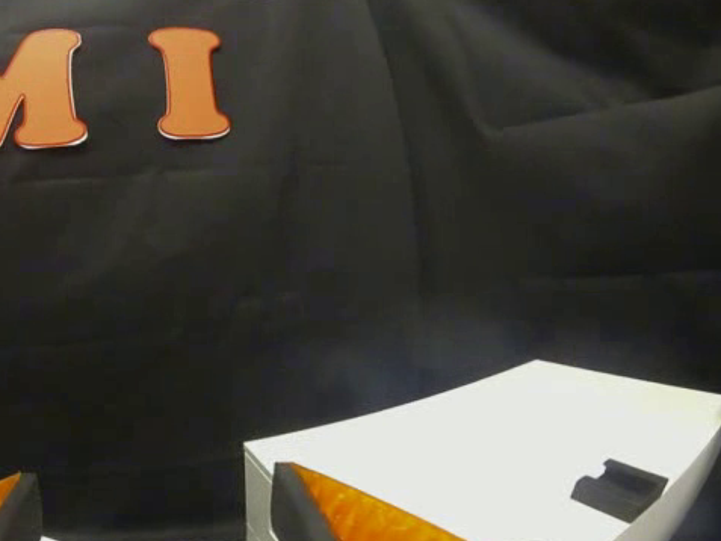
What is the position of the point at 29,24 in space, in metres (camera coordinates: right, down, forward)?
(-0.689, -0.678, 0.794)

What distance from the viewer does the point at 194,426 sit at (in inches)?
42.39

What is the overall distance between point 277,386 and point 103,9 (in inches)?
44.80

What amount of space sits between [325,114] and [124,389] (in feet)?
2.97

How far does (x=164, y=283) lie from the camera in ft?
3.29

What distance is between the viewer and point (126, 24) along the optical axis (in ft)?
2.98

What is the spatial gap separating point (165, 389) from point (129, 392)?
0.281ft

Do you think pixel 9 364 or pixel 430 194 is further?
pixel 430 194

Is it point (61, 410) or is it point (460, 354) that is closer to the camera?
point (61, 410)

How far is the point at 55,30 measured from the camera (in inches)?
32.55

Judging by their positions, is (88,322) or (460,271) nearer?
(88,322)

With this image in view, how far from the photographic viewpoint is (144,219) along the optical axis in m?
0.97

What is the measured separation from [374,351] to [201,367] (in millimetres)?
454

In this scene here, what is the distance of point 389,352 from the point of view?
4.265ft

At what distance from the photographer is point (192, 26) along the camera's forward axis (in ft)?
3.25

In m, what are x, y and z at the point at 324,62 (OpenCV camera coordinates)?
(-0.050, -0.608, 1.166)

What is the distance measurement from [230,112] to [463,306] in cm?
78.0

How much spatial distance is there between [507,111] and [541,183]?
203 millimetres

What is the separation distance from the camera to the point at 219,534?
1.14 m

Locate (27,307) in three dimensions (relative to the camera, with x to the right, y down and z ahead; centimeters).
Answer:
(-69.9, 9.7, 86.2)

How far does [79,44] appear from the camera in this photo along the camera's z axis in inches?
33.88
